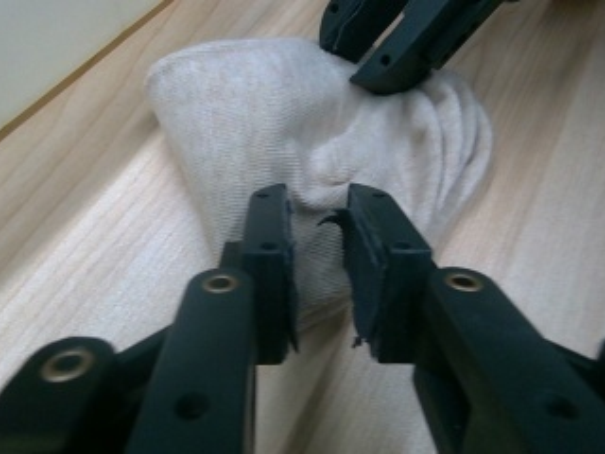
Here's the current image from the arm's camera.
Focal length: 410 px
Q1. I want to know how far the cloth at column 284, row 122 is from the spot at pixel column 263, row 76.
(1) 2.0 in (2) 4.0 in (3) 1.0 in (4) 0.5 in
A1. 4

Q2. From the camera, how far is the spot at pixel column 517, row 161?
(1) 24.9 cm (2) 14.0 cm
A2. 2

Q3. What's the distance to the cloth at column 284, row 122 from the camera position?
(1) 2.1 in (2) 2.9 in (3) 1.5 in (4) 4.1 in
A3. 4

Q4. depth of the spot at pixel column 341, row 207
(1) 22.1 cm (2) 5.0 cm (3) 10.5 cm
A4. 3

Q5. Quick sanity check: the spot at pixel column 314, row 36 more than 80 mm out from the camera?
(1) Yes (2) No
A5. 1

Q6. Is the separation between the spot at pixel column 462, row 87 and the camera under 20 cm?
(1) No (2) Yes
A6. 2

